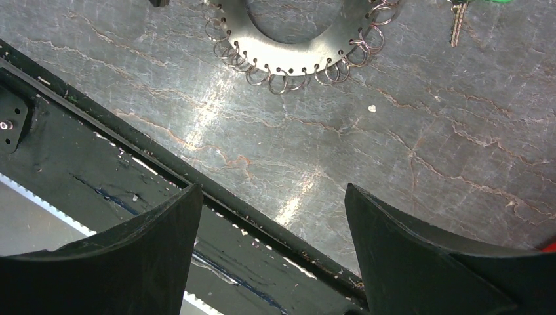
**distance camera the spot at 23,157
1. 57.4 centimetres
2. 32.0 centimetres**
2

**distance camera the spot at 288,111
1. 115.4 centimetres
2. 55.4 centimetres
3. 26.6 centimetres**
3

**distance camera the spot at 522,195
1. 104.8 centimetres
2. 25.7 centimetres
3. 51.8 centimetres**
2

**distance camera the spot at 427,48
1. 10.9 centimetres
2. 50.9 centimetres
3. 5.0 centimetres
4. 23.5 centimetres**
4

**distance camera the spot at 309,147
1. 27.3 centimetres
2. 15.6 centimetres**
1

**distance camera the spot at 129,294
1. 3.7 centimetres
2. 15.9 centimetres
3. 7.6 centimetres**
3

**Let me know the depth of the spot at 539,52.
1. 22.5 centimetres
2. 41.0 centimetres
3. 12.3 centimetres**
1

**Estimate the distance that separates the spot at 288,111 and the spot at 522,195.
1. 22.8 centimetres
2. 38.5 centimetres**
1

